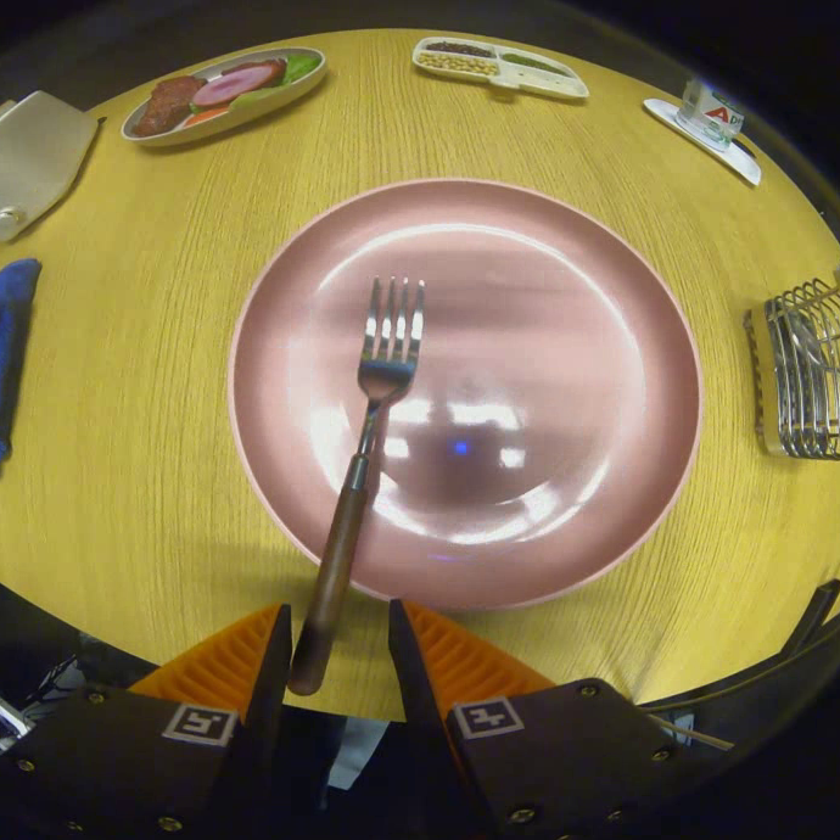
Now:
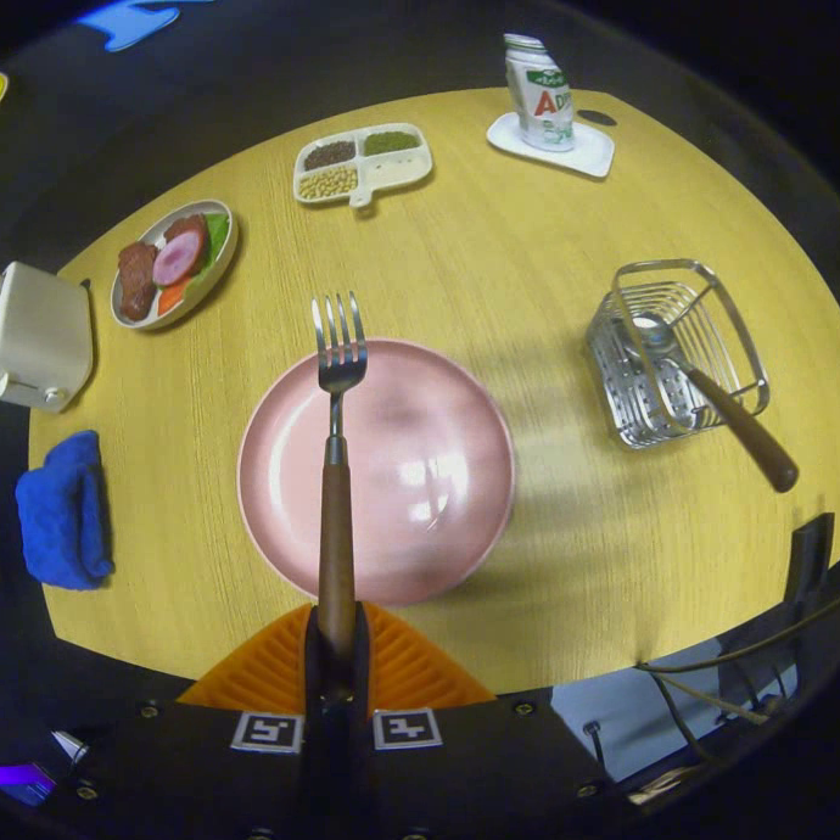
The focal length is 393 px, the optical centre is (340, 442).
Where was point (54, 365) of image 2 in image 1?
[22, 180]
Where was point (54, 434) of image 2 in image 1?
out of view
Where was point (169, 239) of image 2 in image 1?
[229, 73]
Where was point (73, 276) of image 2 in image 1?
[96, 114]
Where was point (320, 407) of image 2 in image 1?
[405, 257]
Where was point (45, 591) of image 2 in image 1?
out of view
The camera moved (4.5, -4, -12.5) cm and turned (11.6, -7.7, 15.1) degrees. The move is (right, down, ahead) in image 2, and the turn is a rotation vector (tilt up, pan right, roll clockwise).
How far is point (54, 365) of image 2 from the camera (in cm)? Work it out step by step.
Same point in image 1: (22, 180)
Lens distortion: too large to triangulate
Depth ≈ 35.8 cm
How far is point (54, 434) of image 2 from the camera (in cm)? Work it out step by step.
Same point in image 1: out of view, so can't triangulate
Depth ≈ 46.2 cm
